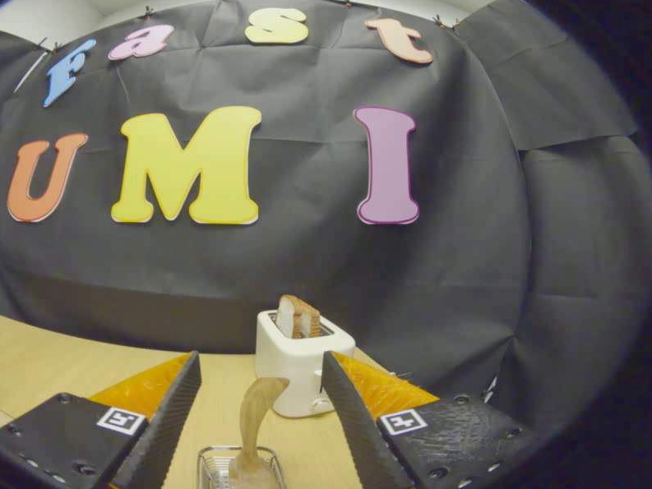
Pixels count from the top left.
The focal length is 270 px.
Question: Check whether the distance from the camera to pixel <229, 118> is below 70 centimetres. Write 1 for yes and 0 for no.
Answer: 1

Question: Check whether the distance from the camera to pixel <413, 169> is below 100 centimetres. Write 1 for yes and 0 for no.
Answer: 1

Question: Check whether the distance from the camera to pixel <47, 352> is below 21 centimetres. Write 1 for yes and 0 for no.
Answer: 0

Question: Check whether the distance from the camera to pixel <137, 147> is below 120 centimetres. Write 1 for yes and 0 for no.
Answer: 1

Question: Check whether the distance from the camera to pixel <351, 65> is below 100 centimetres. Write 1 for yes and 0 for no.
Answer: 1

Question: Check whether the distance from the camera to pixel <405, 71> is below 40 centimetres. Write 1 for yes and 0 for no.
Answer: 0

